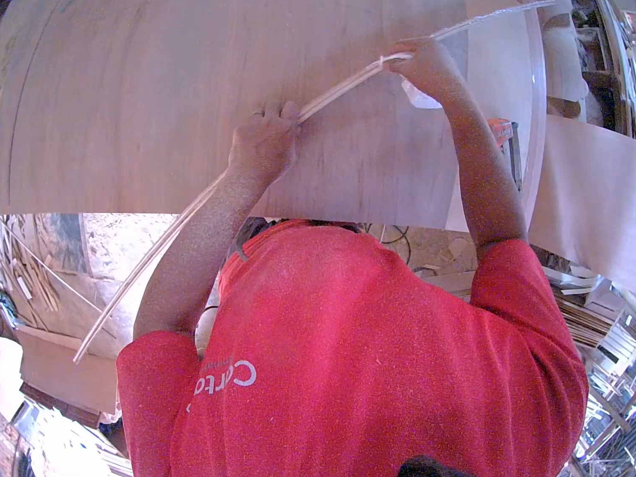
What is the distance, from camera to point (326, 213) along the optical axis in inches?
18.25

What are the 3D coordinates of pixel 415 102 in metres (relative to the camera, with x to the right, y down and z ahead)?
(0.152, -0.214, 0.346)

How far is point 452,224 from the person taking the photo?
531 mm

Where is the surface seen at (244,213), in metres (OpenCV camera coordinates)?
(-0.095, -0.032, 0.323)

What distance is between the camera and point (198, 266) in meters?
0.28

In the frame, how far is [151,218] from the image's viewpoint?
1.21m

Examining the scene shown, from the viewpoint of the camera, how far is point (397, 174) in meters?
0.47

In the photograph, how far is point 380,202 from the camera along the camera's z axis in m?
0.48

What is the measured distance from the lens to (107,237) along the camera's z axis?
1187mm

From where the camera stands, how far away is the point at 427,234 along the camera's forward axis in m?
1.60

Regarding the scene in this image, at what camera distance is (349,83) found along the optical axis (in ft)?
1.16
